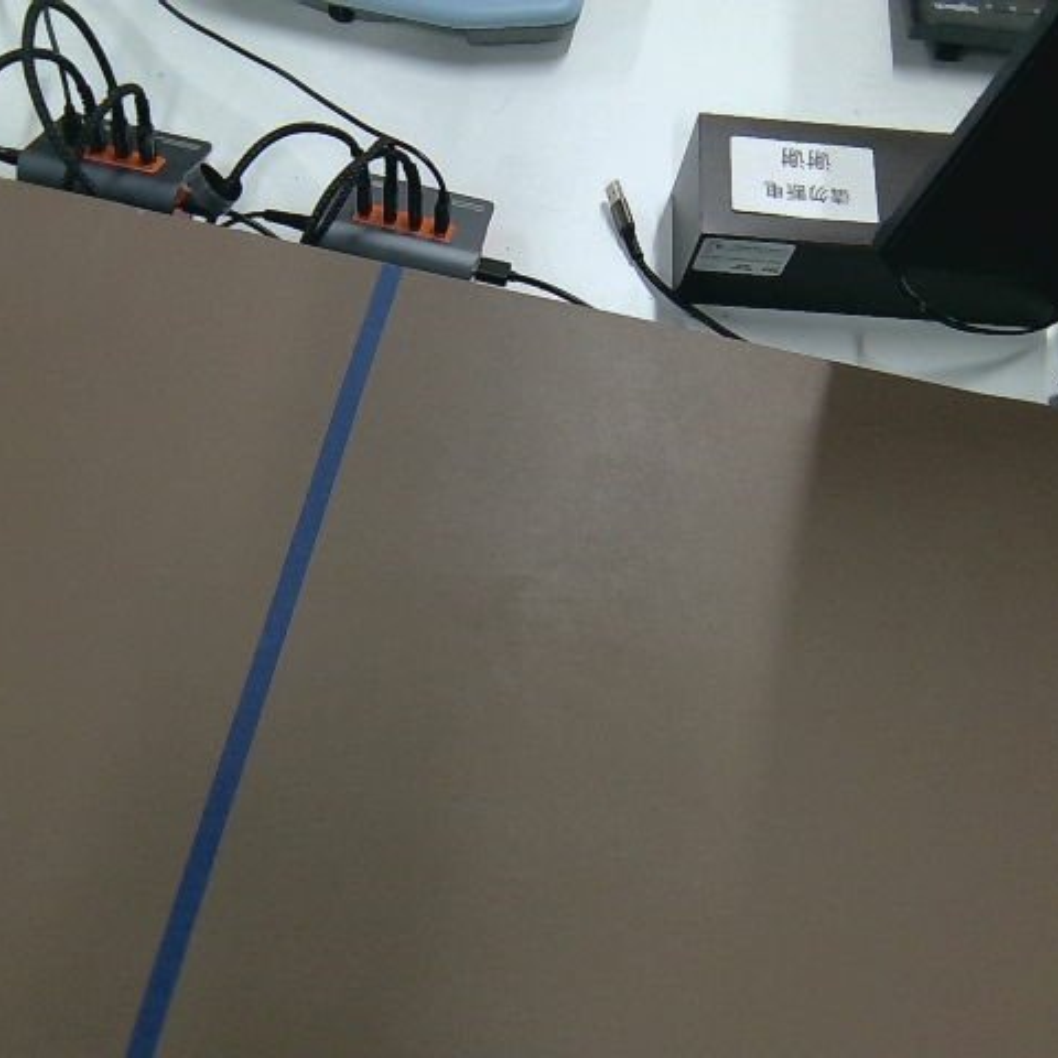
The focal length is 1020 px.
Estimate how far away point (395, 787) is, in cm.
40.6
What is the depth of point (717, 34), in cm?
67.5
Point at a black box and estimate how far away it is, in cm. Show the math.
Pixel: (818, 210)
Edge pixels: (797, 309), (813, 125)
Size in pixels = √((813 − 797)² + (309 − 125)²) = 185 px
Real size ≈ 10.1 cm
Depth = focal length × real size / size in pixels = 1020 × 10.1 / 185 = 55.7 cm
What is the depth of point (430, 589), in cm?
43.3
